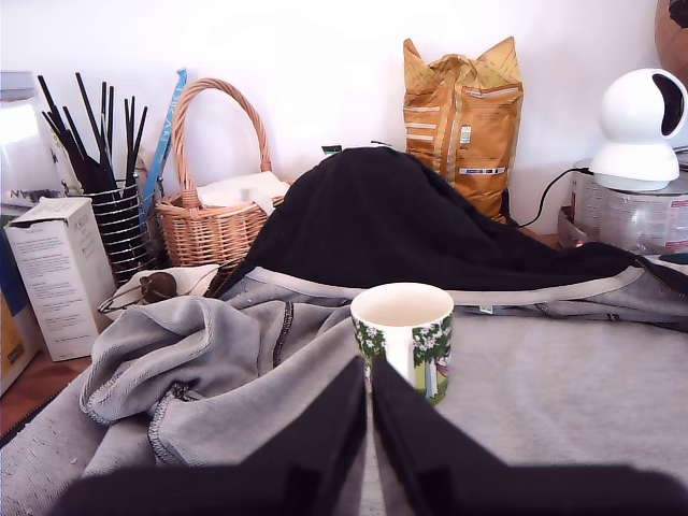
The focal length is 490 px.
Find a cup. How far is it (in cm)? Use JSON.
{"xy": [404, 334], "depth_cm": 34.8}
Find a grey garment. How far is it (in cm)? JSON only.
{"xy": [194, 364], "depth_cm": 38.8}
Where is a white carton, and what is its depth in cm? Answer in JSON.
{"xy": [60, 275], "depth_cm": 46.4}
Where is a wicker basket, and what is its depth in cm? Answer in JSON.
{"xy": [215, 221], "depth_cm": 60.3}
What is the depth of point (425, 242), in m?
0.55
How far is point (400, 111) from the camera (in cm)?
71.5
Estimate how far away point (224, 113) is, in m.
0.74
